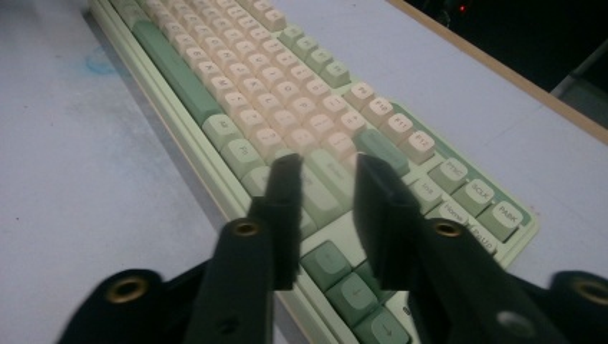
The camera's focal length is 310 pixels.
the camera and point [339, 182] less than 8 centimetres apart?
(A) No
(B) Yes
A
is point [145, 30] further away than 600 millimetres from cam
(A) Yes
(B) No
B
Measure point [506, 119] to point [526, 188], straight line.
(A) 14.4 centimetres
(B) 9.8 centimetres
B
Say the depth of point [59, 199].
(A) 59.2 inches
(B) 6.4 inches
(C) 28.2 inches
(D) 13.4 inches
B
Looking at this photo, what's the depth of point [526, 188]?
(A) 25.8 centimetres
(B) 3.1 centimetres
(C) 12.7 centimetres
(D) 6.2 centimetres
A
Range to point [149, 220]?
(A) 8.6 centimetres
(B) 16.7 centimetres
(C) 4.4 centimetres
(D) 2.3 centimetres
B
